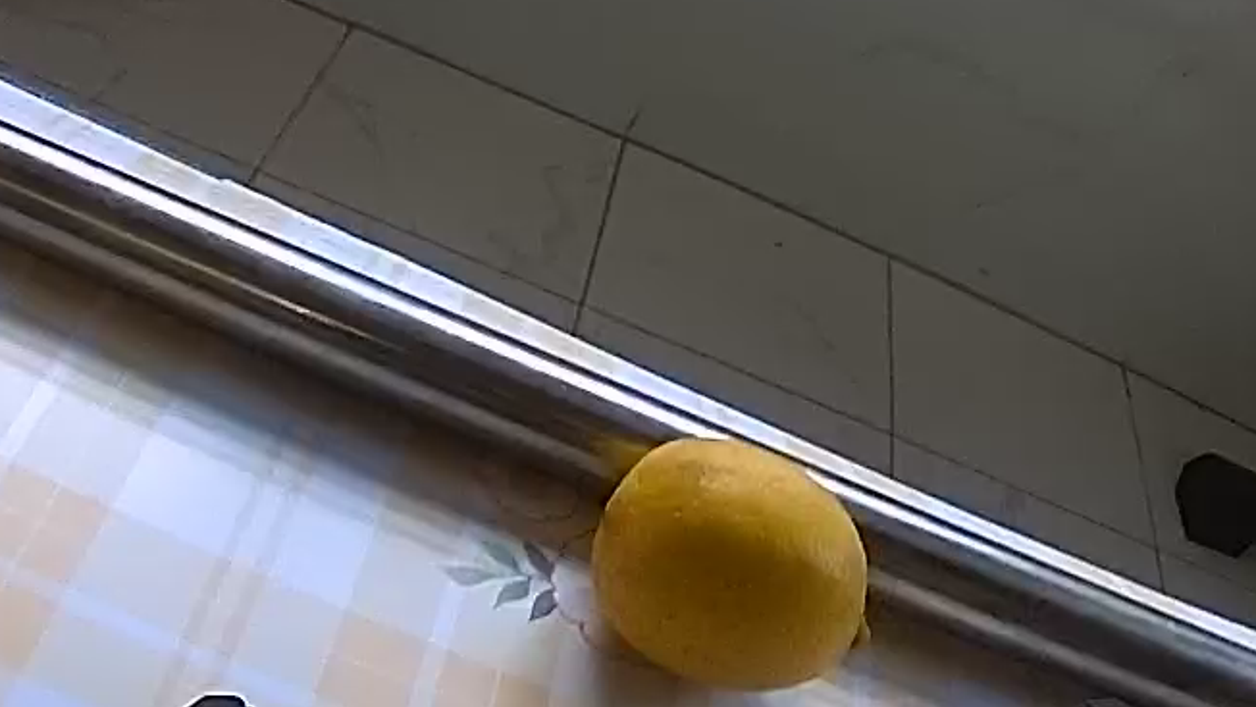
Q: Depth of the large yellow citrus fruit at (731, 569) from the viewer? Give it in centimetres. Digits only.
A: 30.4
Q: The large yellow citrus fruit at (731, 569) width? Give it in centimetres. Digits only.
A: 6.2
